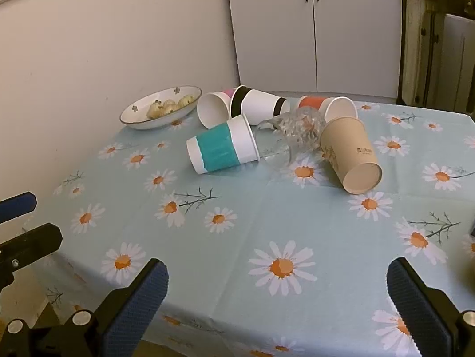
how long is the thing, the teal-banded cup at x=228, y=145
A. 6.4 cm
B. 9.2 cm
B
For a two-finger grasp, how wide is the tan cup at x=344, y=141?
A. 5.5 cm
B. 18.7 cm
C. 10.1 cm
A
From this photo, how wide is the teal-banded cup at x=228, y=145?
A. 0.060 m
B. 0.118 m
A
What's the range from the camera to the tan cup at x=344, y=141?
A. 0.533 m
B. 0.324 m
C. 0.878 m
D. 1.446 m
B
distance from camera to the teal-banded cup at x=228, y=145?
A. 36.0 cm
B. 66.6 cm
A
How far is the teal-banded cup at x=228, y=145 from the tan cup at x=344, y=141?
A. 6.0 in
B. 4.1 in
A
